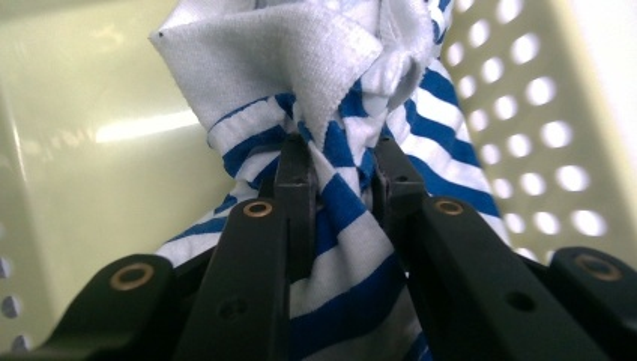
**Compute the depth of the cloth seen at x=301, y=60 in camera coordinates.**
around 84 mm

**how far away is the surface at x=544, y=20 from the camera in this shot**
around 99 mm

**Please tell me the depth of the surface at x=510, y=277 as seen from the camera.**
around 58 mm

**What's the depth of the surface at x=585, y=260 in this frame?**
around 66 mm

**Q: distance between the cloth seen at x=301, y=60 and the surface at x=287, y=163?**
around 27 mm

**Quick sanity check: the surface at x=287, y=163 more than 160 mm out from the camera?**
no

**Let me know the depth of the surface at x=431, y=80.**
around 138 mm

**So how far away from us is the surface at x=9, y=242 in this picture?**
around 130 mm

